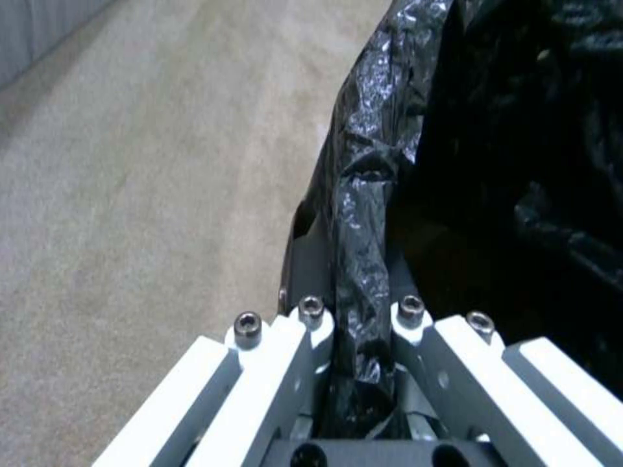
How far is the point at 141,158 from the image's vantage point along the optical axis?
0.530 m

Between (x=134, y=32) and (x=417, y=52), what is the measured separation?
742mm

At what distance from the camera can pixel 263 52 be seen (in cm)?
80.6

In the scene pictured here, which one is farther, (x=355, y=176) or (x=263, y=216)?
(x=263, y=216)

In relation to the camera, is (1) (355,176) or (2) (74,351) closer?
(1) (355,176)

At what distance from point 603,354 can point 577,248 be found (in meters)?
0.053

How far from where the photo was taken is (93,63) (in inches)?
22.99

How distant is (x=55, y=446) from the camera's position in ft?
1.082

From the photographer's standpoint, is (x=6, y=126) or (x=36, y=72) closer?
(x=6, y=126)

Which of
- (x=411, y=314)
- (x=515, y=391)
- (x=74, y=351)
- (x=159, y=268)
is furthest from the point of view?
(x=159, y=268)

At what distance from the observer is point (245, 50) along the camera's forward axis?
78.3 cm

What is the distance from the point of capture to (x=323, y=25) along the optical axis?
3.268 feet

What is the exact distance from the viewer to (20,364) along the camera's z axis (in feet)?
1.144

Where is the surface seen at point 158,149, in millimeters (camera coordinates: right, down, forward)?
(-269, -110, 551)

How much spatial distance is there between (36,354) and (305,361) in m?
0.424

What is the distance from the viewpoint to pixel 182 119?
23.78 inches

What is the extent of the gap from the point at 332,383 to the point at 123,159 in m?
0.544

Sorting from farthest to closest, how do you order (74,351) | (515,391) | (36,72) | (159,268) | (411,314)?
(36,72) → (159,268) → (74,351) → (411,314) → (515,391)

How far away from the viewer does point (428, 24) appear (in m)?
0.111

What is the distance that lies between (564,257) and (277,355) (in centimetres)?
20.5

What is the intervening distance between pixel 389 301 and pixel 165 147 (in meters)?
0.562

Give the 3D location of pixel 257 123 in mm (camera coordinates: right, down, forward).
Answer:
(-116, -176, 676)

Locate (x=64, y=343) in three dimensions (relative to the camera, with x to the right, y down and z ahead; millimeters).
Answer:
(-294, 98, 372)
